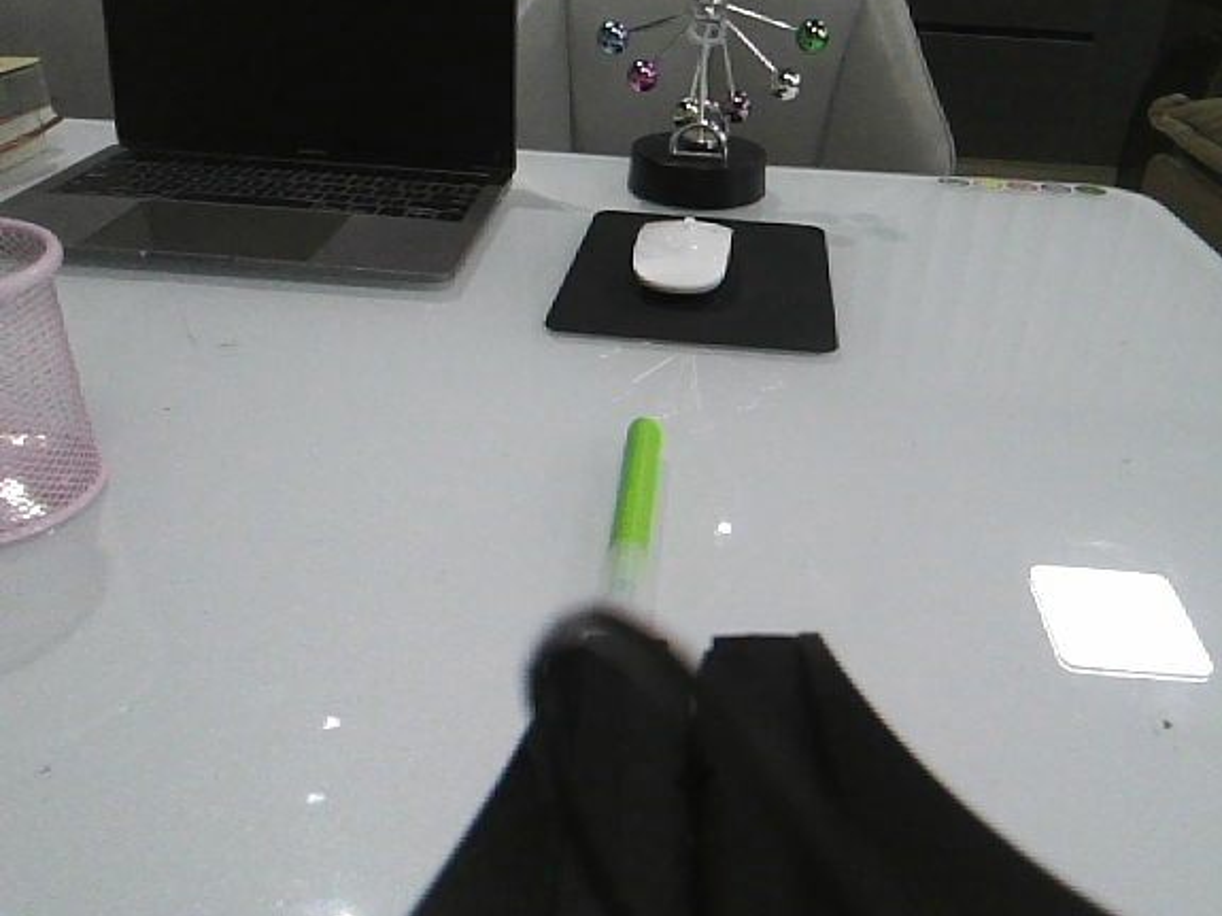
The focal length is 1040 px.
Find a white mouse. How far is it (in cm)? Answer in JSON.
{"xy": [676, 253], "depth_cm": 63.4}
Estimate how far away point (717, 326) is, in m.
0.591
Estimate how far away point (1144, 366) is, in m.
0.580
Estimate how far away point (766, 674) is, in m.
0.108
